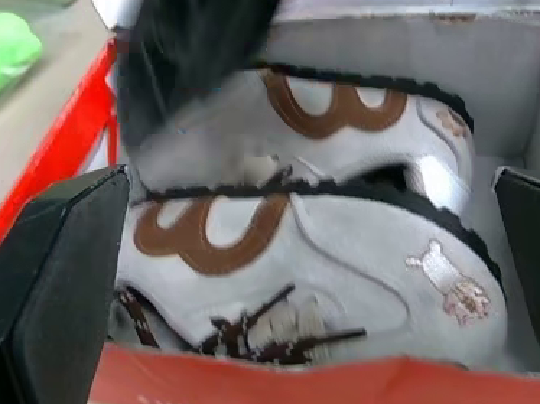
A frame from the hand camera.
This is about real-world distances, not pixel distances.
Any idea how far the point at [442, 39] is from the point at [309, 303]?
117 millimeters

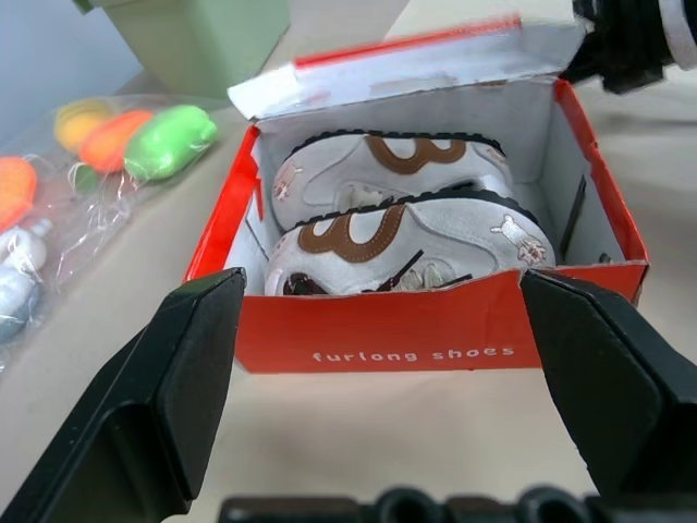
Any idea how far the point at [401, 120] is from the point at [417, 204]?
78 millimeters

